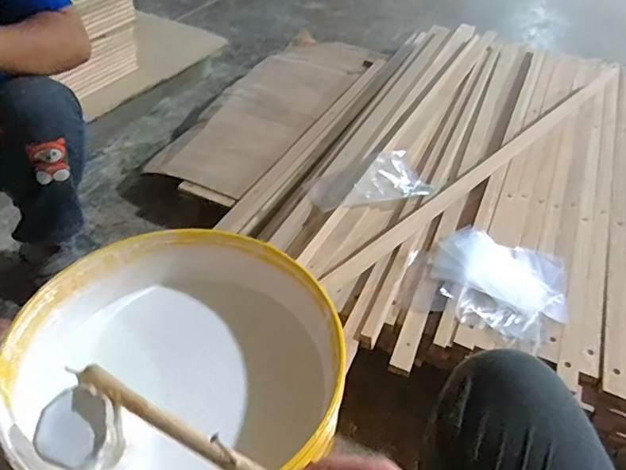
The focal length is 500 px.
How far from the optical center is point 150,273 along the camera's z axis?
63.4 cm

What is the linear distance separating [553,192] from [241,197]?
2.041ft

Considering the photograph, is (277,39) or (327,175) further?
(277,39)

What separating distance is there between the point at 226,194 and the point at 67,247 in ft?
1.065

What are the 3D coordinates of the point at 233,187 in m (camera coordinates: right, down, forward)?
(-0.173, -0.102, 1.088)

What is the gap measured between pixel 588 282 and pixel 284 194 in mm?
563

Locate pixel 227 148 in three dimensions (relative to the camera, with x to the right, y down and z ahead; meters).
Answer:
(-0.205, -0.209, 1.207)

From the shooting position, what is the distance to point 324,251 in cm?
80.3

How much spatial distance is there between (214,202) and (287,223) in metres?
0.241

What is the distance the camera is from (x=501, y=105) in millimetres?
1191

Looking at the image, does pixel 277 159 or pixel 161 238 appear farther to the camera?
pixel 277 159

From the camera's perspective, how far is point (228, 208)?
1050 mm

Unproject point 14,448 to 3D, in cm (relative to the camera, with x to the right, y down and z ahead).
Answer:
(-24.2, 17.3, 40.8)

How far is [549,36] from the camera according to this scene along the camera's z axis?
83.38 inches

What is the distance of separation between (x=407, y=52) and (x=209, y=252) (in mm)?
1149

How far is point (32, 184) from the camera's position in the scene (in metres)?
0.817

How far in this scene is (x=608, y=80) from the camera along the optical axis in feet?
4.117

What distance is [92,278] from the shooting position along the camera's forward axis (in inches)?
22.15

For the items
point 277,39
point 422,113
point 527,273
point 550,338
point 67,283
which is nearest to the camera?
point 67,283

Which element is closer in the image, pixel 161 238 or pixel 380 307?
pixel 161 238

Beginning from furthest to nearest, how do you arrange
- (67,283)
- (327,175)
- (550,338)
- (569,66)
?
1. (569,66)
2. (327,175)
3. (550,338)
4. (67,283)

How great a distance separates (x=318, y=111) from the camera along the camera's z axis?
135.1 centimetres

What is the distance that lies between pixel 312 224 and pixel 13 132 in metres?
0.472
